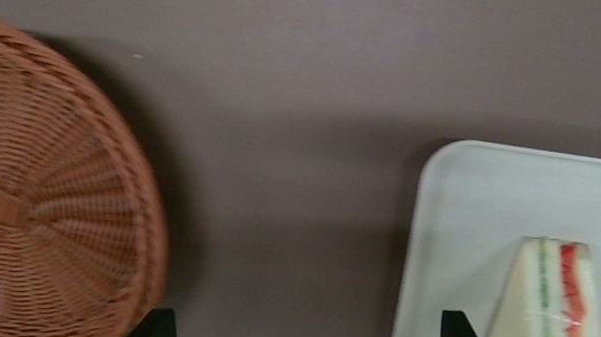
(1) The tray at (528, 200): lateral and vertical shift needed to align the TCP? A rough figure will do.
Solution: 15 cm right / 0 cm up
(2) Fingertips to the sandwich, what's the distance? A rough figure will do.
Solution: 22 cm
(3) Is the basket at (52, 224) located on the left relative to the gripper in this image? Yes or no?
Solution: Yes
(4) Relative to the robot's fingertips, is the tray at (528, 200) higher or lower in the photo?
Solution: Higher
